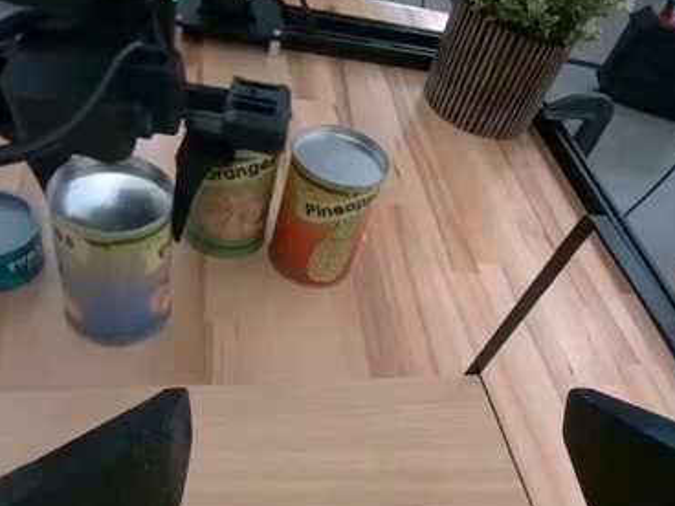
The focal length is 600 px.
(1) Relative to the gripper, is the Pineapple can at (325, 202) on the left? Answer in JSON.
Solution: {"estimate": true}
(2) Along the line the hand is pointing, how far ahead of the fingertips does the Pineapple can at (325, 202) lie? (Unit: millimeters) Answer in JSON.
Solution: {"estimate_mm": 305}
